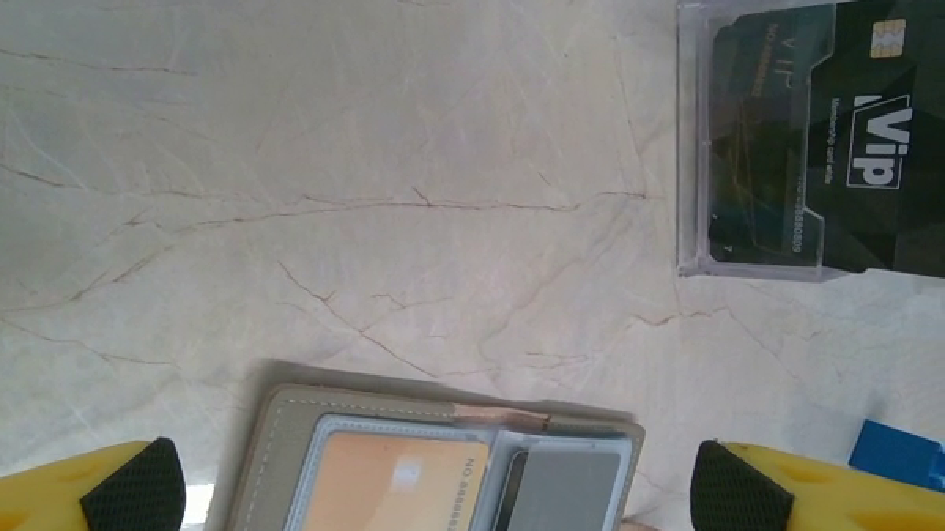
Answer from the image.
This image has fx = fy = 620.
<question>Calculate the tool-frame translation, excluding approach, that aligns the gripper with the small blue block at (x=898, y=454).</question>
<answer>0.280 m right, then 0.204 m down</answer>
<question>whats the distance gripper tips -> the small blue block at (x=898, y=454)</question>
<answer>0.403 m</answer>
